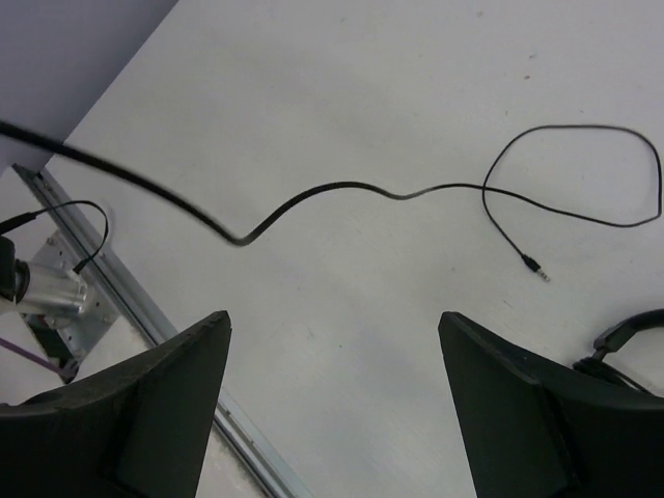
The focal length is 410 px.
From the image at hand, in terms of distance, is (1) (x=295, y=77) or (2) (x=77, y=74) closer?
(1) (x=295, y=77)

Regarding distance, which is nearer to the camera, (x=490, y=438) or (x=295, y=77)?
(x=490, y=438)

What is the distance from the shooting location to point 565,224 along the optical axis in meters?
0.40

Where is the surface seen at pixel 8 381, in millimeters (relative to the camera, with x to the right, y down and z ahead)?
(-466, 183, 573)

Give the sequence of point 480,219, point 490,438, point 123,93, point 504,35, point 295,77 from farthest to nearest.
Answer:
point 123,93, point 295,77, point 504,35, point 480,219, point 490,438

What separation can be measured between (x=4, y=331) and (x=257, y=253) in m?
0.43

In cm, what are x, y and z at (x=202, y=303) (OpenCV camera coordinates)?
(-16.7, 6.4, 50.8)

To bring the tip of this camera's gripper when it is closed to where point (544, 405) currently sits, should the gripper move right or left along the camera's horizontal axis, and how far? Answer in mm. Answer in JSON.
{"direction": "right", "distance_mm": 40}

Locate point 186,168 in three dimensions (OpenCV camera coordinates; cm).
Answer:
(-21.3, -11.8, 57.5)

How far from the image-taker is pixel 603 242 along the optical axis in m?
0.38

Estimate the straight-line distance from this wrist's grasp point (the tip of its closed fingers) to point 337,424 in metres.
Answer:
0.31

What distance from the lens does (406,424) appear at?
396 millimetres

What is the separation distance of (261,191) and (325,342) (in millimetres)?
210

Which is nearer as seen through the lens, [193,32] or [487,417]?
[487,417]

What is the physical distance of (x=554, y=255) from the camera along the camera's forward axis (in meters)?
0.39

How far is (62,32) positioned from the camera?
0.63m

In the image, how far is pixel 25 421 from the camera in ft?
0.17

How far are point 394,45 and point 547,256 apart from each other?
0.32 metres

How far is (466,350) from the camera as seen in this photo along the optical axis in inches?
4.59

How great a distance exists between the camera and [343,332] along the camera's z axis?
440 mm

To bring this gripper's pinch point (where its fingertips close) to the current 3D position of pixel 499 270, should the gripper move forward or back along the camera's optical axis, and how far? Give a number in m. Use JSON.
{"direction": "forward", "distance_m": 0.257}

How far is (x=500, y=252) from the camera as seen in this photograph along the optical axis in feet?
1.34

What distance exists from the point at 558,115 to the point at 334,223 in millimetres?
266

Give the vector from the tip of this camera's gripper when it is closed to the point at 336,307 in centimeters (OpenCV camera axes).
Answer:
(0.1, 3.8, 30.2)

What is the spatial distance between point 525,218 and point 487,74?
179 mm

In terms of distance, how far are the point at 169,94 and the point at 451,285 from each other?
51.2 centimetres

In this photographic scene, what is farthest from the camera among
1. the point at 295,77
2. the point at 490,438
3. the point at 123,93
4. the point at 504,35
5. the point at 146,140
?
the point at 123,93
